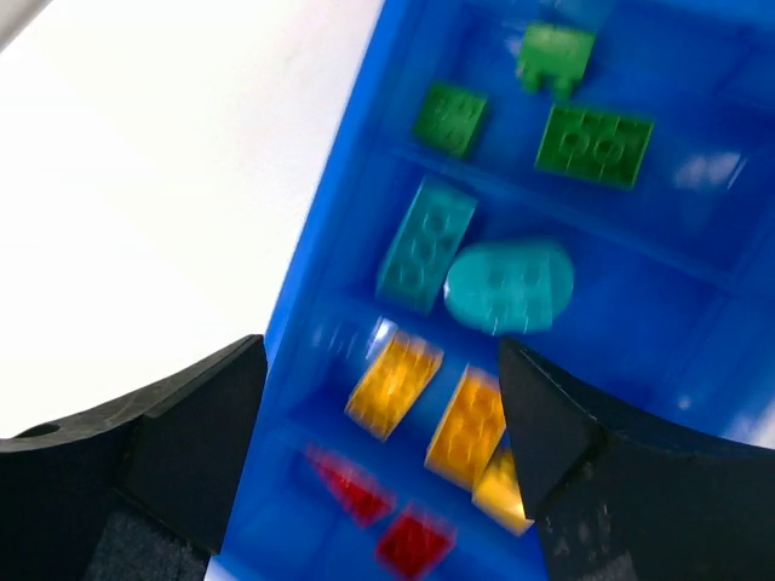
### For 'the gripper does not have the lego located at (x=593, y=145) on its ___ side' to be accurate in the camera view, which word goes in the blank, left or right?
Left.

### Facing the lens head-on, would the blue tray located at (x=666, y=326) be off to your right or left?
Left.

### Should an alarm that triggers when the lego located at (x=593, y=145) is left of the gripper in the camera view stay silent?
Yes.

